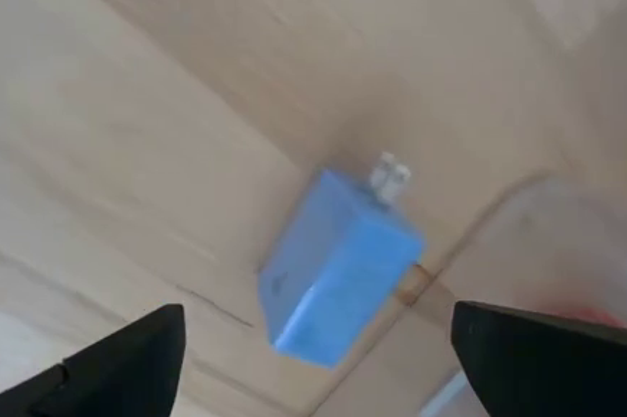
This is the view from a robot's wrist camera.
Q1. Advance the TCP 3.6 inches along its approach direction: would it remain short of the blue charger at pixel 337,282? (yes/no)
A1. no

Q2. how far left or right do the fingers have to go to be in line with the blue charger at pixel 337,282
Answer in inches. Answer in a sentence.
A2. In the left-right direction, the blue charger at pixel 337,282 is displaced from the claw by 0.3 inches to the right.

